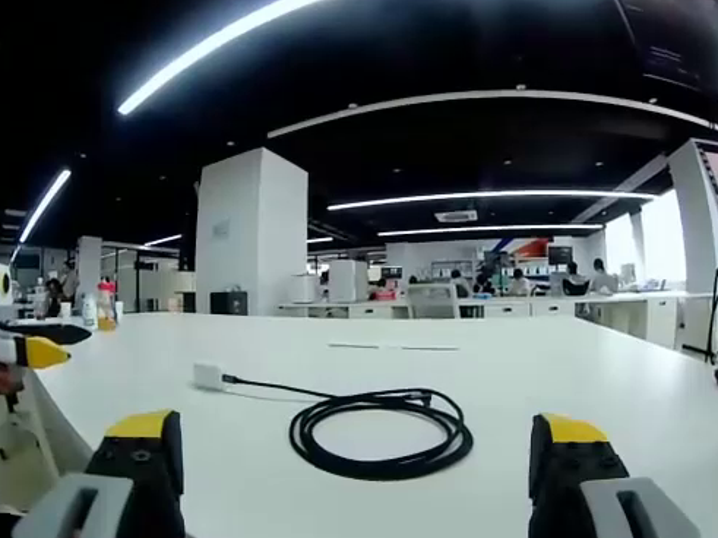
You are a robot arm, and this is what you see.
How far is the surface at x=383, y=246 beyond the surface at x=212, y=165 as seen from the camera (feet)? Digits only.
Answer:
7.4
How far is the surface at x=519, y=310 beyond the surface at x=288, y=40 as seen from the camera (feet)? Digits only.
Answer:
1.4
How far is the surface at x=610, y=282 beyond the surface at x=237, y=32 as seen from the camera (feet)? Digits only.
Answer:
5.0
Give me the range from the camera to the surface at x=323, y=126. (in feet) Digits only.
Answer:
10.6
